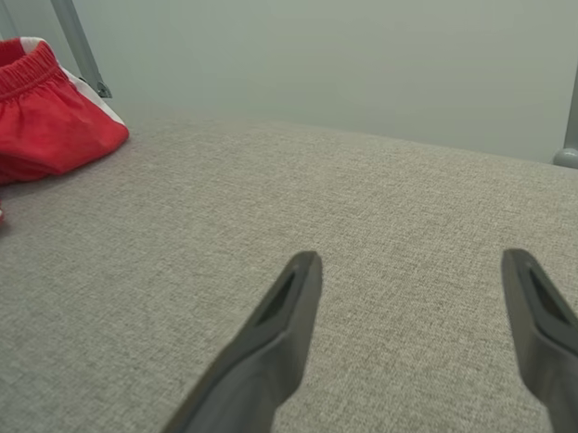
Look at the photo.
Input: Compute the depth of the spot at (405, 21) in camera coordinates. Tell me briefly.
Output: I'd say 583 millimetres.
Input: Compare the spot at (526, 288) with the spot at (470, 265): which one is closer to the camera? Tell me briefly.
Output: The spot at (526, 288) is nearer.
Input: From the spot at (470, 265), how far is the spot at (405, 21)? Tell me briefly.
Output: 483 millimetres
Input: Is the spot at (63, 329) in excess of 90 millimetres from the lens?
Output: Yes
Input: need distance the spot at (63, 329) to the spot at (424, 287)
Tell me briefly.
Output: Approximately 151 millimetres.
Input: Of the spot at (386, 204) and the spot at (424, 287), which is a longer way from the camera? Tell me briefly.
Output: That would be the spot at (386, 204).
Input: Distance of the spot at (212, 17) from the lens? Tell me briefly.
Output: Around 790 millimetres.
